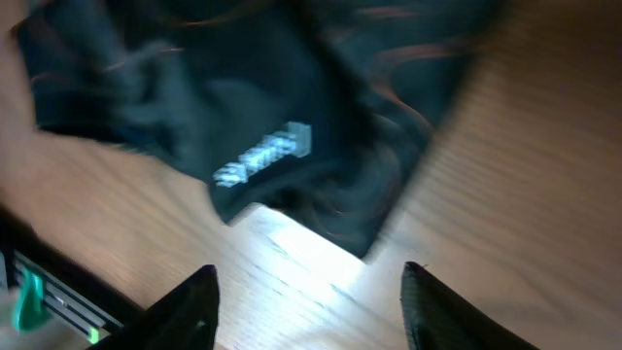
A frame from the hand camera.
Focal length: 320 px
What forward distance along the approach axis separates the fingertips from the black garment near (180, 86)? 9.7 centimetres
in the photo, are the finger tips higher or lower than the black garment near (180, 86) lower
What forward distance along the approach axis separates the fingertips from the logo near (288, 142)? 7.7 centimetres
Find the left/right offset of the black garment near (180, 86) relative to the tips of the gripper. left by 6.8 centimetres
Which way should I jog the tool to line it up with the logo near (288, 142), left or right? left
